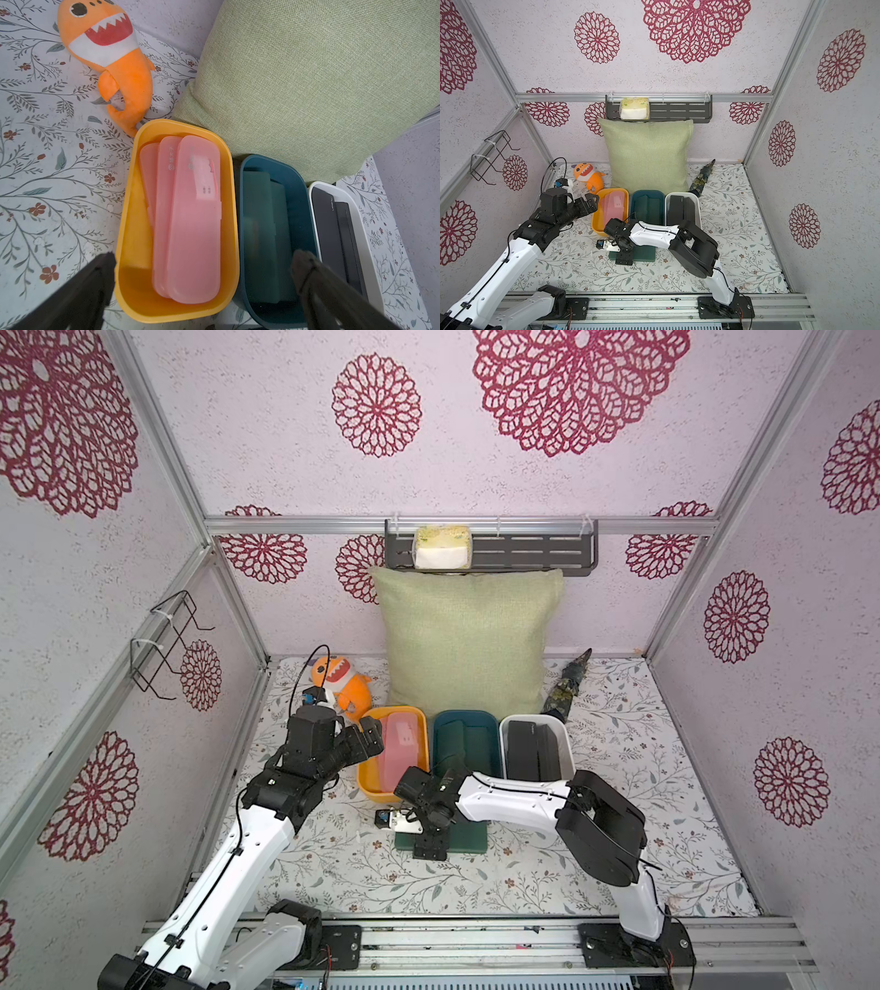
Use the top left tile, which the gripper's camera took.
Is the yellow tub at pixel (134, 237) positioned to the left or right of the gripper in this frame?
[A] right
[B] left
[B]
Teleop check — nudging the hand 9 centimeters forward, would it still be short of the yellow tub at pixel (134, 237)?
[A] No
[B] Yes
[B]
